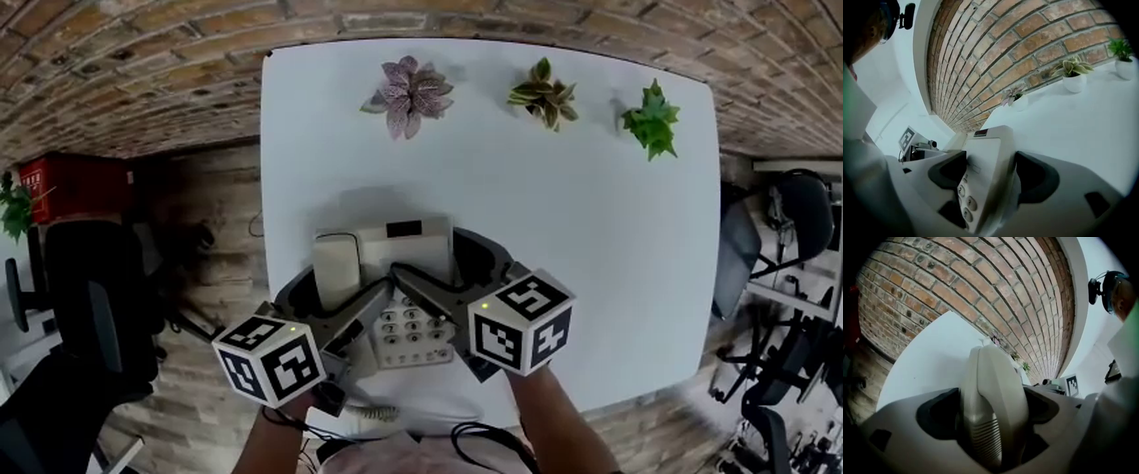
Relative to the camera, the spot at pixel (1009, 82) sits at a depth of 0.27 m.
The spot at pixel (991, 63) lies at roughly 0.25 m from the camera.
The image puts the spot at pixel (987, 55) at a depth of 0.23 m.
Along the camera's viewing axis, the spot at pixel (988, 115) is 0.51 m out.
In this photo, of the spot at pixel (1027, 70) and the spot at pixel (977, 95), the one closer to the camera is the spot at pixel (1027, 70).
